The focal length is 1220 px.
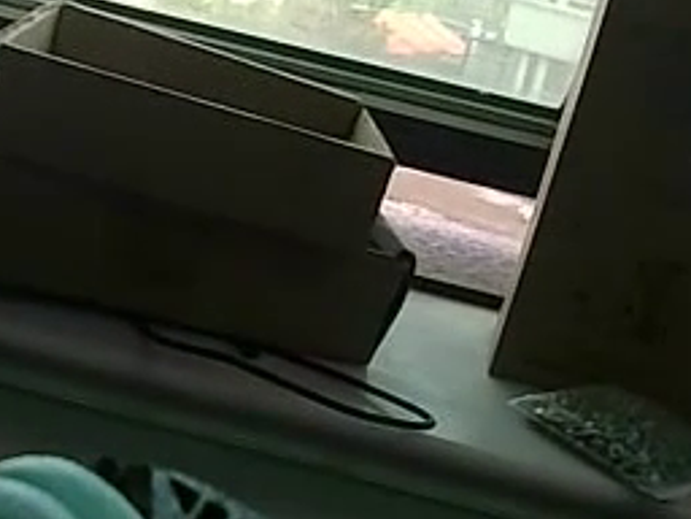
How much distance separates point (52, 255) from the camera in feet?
1.613

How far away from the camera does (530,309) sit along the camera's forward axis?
0.567 m

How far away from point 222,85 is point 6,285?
17.2 cm

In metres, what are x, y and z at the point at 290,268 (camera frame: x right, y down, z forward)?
(-0.023, 0.004, 0.509)

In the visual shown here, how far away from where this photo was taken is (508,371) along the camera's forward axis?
1.897 feet

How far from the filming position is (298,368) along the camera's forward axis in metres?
0.516

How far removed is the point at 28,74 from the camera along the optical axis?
1.489 feet

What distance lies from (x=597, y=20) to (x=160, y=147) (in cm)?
19.1

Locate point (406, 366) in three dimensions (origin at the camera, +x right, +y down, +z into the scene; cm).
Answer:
(2.7, 4.8, 55.6)

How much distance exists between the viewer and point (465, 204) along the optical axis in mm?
830

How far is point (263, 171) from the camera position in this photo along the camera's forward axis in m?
0.485

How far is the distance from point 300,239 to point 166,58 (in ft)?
0.562

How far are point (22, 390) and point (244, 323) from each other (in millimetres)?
97

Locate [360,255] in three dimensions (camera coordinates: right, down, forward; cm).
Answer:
(0.6, -0.2, 51.0)

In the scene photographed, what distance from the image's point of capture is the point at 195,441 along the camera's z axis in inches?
19.60

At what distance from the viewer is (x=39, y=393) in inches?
19.37

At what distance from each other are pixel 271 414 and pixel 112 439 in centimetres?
6.8

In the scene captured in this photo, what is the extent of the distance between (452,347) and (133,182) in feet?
0.625
